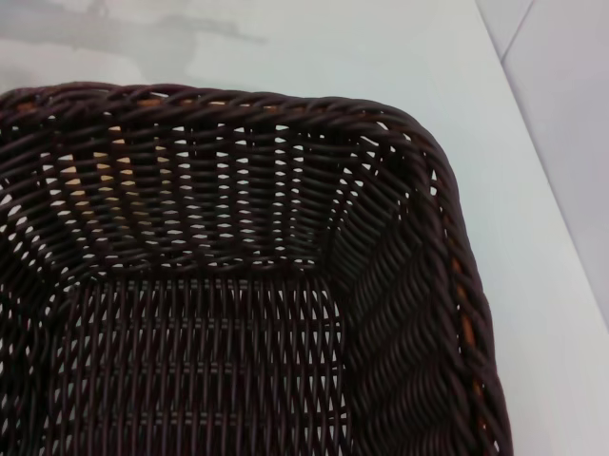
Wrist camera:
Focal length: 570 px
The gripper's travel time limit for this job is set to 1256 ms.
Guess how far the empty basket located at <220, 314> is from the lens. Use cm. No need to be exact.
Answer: ~32 centimeters.
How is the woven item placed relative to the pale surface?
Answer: The dark woven basket is on top of the white surface.
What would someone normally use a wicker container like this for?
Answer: Holding or storing items
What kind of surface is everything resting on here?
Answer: It is a smooth, plain white surface.
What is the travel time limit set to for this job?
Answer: 1256 ms
